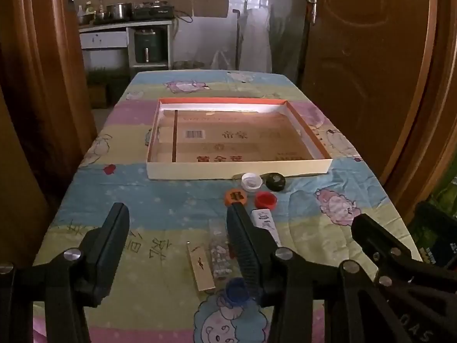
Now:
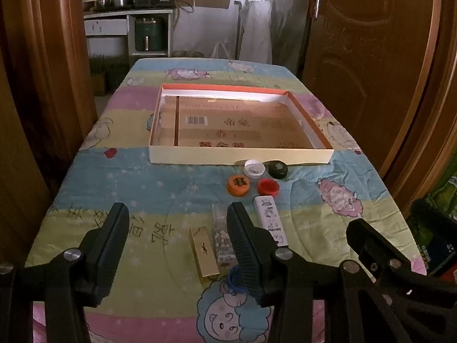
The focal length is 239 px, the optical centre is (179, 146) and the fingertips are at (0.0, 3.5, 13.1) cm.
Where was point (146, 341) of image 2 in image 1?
out of view
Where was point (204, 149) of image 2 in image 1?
[202, 164]
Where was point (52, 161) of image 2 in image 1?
[52, 178]
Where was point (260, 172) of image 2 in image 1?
[257, 185]
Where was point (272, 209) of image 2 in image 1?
[269, 223]
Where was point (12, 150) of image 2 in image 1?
[11, 169]
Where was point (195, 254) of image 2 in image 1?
[192, 269]
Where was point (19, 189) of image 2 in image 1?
[18, 207]
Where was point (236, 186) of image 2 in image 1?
[233, 200]
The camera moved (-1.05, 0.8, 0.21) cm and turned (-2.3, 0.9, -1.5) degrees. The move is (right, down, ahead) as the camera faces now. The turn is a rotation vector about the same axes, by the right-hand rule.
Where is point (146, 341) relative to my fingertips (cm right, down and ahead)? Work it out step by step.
In image 1: out of view, so can't triangulate
Depth: about 16.0 cm
Right of the camera: about -2.9 cm
Down from the camera: about 17.6 cm
From the fingertips = (right, down, depth) - fingertips = (-2.9, 17.6, 16.0) - (0.0, 3.5, 13.1) = (-2.9, 14.1, 2.9) cm
Between the fingers? no
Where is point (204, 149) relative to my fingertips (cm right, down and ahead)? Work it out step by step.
In image 1: (202, 164)
Lens distortion: small
Without the rotation = (202, 164) rotated by (2.3, -0.9, 1.5) degrees = (198, 155)
Parallax in x = 198 - 204 = -6 px, too small to triangulate
Depth: about 33.4 cm
Right of the camera = (x - centre x) * depth / focal length = (204 - 179) * 33.4 / 239 = 3.5 cm
Down from the camera = (y - centre y) * depth / focal length = (149 - 146) * 33.4 / 239 = 0.4 cm
From the fingertips = (right, down, depth) - fingertips = (3.5, 0.4, 33.4) - (0.0, 3.5, 13.1) = (3.5, -3.1, 20.3) cm
Between the fingers? no
